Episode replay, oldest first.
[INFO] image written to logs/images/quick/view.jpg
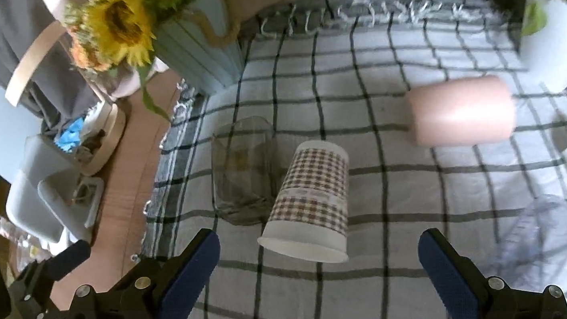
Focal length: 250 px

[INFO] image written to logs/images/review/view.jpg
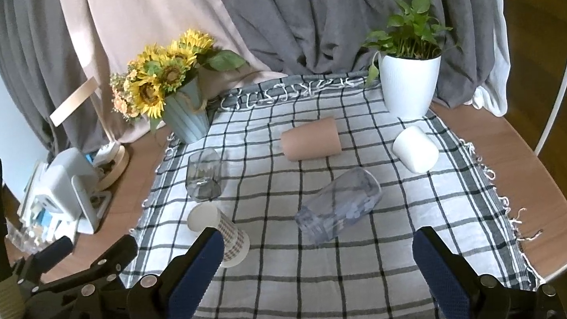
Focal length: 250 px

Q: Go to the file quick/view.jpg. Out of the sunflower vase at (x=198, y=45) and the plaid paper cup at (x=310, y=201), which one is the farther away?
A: The sunflower vase.
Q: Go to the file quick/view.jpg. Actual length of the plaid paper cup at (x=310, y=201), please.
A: Approximately 4.0 inches.
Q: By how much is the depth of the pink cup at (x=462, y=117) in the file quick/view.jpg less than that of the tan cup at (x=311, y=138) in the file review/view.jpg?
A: 9.7 inches.
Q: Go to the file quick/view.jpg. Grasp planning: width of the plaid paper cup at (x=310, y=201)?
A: Approximately 2.2 inches.
